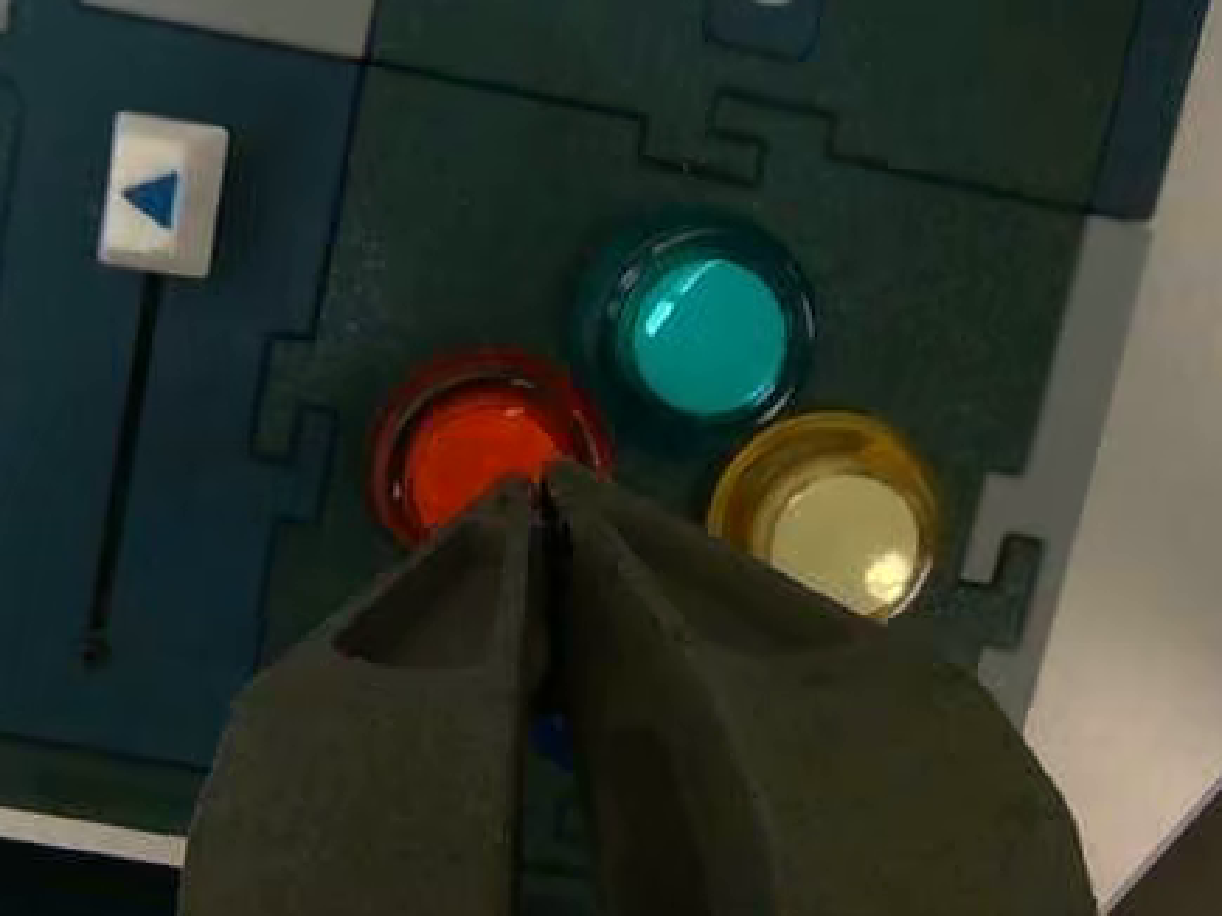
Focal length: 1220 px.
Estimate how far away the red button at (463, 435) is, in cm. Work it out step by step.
Actual size ≈ 3.0 cm
Endpoints: (368, 474), (579, 390)
Size in pixels = sqrt((579 - 368)^2 + (474 - 390)^2) = 227 px
Depth = focal length * actual size / size in pixels = 1220 * 3.0 / 227 = 16.1 cm
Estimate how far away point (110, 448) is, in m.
0.161
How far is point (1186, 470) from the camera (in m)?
0.253
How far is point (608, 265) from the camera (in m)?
0.159
